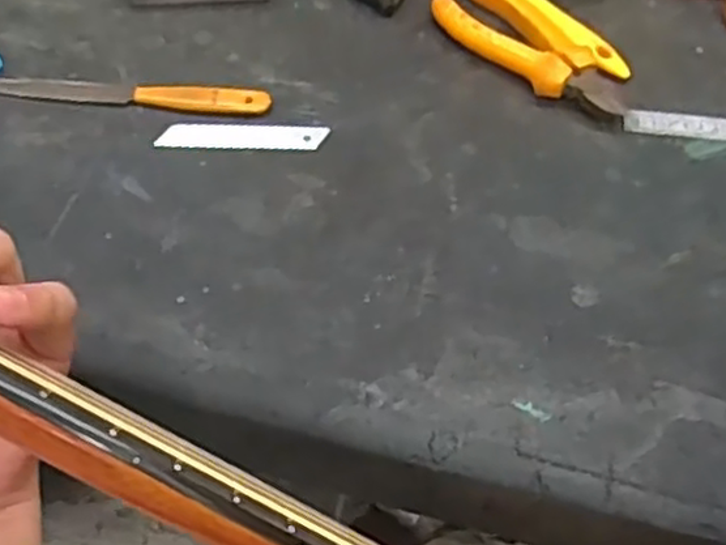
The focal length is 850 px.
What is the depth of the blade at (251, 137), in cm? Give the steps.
Edges: (160, 135), (326, 138)
Real size ≈ 10.3 cm
Size in pixels = √((326 − 160)² + (138 − 135)²) = 166 px
Distance from the camera = focal length × real size ÷ size in pixels = 850 × 10.3 ÷ 166 = 52.7 cm
